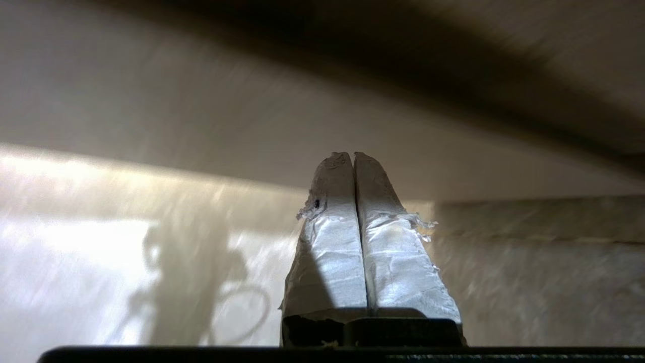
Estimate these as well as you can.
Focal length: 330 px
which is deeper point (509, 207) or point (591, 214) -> point (509, 207)
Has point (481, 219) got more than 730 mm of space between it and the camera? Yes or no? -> no
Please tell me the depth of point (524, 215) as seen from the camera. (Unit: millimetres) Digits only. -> 347
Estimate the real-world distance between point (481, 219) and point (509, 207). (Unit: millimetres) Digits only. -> 38
